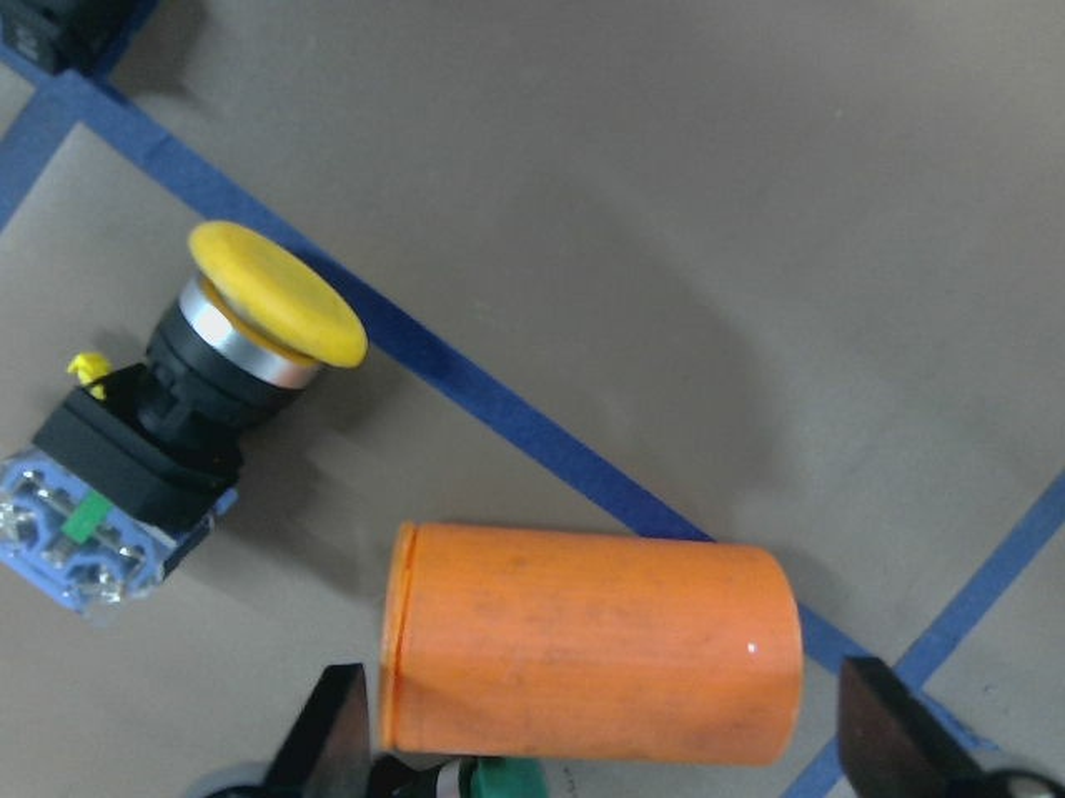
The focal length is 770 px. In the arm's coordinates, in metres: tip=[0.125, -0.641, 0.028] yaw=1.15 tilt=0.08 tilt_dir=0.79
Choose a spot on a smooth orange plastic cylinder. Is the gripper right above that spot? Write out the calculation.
Smooth orange plastic cylinder: pixel (534, 644)
Spot straight below the gripper: (596, 678)
Error right in the image ≈ -0.014 m
Error up in the image ≈ 0.014 m
Image right, in the arm's axes = (cos(yaw), sin(yaw)) = (cos(1.15), sin(1.15)) = (0.408, 0.913)
Image up, in the arm's axes = (-sin(yaw), cos(yaw)) = (-0.913, 0.408)
Move = error right × image right + error up × image up = -0.014 × (0.408, 0.913) + 0.014 × (-0.913, 0.408) = (-0.018, -0.007) m
Target = tip + move = (0.125, -0.641) + (-0.018, -0.007) = (0.107, -0.648) m
Distance to move = √((-0.018)² + (-0.007)²) = 0.019 m
Lined up (within 0.02 m)? 0.019 < 0.02, so yes
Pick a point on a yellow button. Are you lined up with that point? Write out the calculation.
Yellow button: pixel (272, 290)
Spot straight below the gripper: (596, 678)
Error right in the image ≈ -0.059 m
Error up in the image ≈ 0.081 m
Image right, in the arm's axes = (cos(yaw), sin(yaw)) = (cos(1.15), sin(1.15)) = (0.408, 0.913)
Image up, in the arm's axes = (-sin(yaw), cos(yaw)) = (-0.913, 0.408)
Move = error right × image right + error up × image up = -0.059 × (0.408, 0.913) + 0.081 × (-0.913, 0.408) = (-0.098, -0.021) m
Target = tip + move = (0.125, -0.641) + (-0.098, -0.021) = (0.027, -0.662) m
Distance to move = √((-0.098)² + (-0.021)²) = 0.100 m
Lined up (within 0.02 m)? 0.100 ≥ 0.02, so no
